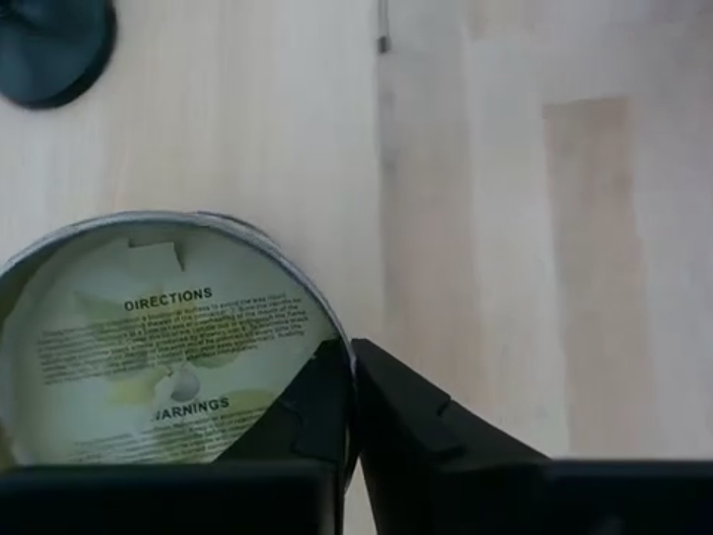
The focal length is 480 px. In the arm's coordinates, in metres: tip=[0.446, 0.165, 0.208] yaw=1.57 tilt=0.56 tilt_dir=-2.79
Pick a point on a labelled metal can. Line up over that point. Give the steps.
Labelled metal can: at (132, 347)
Going straight down, the gripper lands at: (383, 358)
Error right in the image ≈ -0.052 m
Error up in the image ≈ 0.002 m
Image right, in the arm's axes = (cos(yaw), sin(yaw)) = (cos(1.57), sin(1.57)) = (0.001, 1.000)
Image up, in the arm's axes = (-sin(yaw), cos(yaw)) = (-1.000, 0.001)
Move = error right × image right + error up × image up = -0.052 × (0.001, 1.000) + 0.002 × (-1.000, 0.001) = (-0.002, -0.052) m
New position = tip + move = (0.446, 0.165) + (-0.002, -0.052) = (0.444, 0.113) m
Length of the move = √((-0.002)² + (-0.052)²) = 0.052 m
Lined up before the move (within 0.02 m)? 0.052 ≥ 0.02, so no
